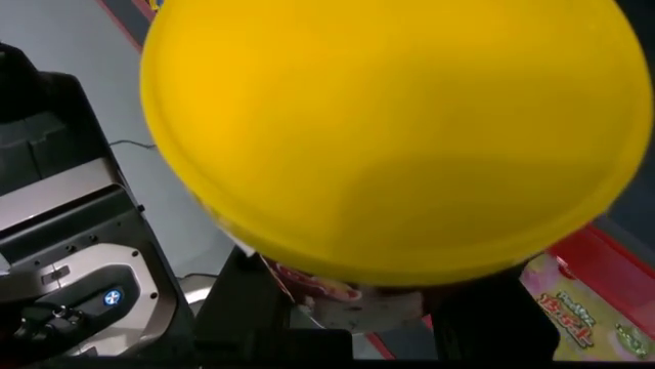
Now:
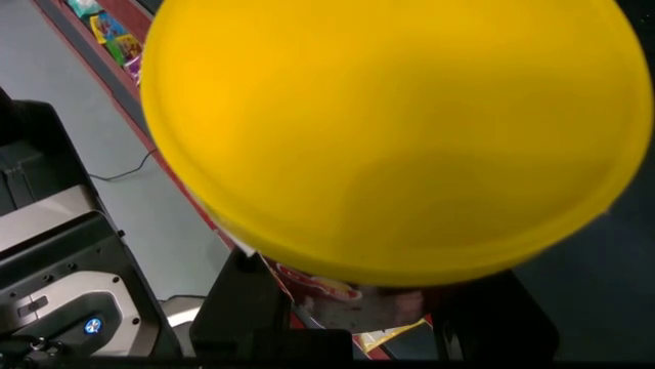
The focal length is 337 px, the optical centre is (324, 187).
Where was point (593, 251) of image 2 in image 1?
out of view
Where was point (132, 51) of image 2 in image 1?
hidden
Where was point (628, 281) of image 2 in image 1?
out of view
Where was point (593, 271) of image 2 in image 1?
out of view
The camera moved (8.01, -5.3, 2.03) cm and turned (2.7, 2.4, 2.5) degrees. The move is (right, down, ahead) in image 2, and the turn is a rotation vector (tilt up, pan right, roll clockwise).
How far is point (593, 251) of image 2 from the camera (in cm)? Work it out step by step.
Same point in image 1: out of view, so can't triangulate
Estimated depth ≈ 24.3 cm
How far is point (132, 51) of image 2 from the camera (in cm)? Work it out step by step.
Same point in image 1: hidden, so can't triangulate
Estimated depth ≈ 96.7 cm
